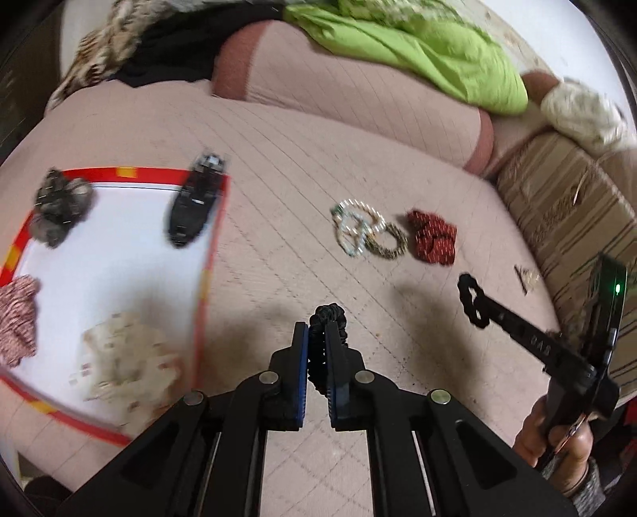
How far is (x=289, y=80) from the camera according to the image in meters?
0.423

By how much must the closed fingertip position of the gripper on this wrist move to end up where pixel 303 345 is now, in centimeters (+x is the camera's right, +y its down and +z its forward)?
(-0.6, -0.1, -3.1)

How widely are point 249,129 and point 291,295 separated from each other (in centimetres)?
30.2

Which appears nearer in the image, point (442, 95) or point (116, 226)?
point (116, 226)

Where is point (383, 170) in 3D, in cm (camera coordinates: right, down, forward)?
(11.7, -16.9, 39.6)

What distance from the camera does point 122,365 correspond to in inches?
4.45

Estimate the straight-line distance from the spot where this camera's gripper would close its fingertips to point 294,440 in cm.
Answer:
9.9

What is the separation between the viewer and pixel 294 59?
38.9 centimetres

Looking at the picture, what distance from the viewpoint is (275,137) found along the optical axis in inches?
14.15

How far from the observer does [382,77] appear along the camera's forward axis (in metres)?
0.425

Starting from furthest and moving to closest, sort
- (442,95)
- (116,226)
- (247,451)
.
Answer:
(442,95), (116,226), (247,451)

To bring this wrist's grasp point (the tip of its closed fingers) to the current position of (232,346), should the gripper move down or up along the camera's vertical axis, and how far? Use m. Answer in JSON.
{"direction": "down", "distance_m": 0.029}

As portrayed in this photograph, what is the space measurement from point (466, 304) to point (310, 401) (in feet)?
0.549

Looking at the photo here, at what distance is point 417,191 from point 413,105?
0.270 m

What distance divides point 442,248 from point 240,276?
0.823 ft

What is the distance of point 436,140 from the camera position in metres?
0.527

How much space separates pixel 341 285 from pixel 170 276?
0.534ft

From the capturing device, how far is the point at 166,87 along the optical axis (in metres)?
0.370

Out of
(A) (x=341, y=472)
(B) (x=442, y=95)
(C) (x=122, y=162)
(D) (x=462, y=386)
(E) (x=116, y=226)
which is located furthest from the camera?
(B) (x=442, y=95)

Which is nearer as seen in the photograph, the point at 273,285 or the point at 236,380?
the point at 236,380

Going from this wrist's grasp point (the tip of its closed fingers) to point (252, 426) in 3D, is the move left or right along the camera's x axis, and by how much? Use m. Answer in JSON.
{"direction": "left", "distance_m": 0.018}

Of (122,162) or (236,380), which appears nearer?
(236,380)

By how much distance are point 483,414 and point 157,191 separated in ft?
1.514

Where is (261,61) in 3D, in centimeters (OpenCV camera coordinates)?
(-12.1, -44.9, 38.5)

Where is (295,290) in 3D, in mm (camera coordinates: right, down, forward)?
(-20, 22, 226)

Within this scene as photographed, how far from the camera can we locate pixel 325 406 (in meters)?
0.172

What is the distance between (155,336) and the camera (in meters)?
0.144
